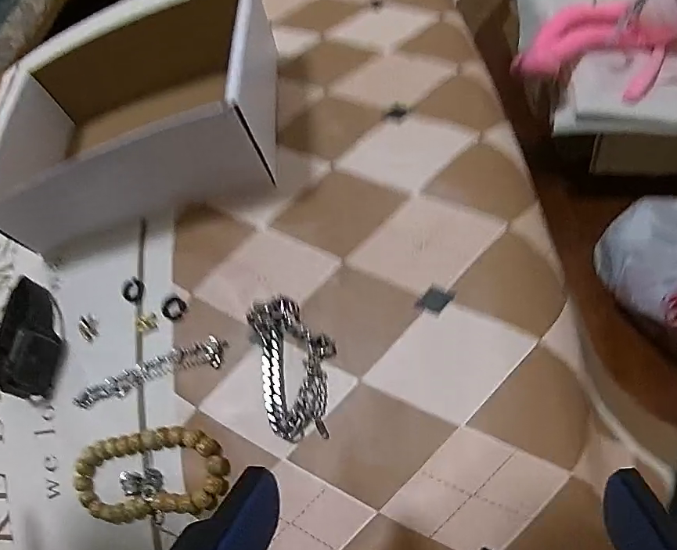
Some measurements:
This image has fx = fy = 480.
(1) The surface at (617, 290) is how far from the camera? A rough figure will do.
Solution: 23 in
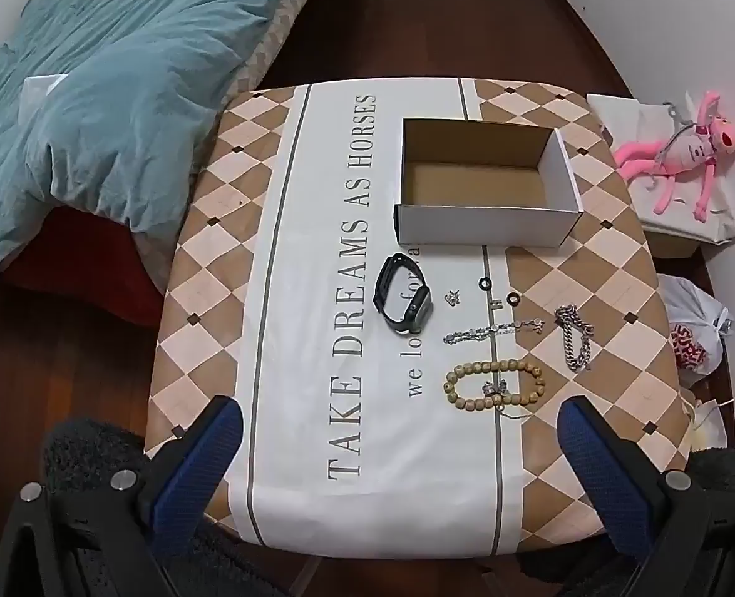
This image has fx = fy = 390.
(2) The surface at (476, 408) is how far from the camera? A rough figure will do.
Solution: 13 in
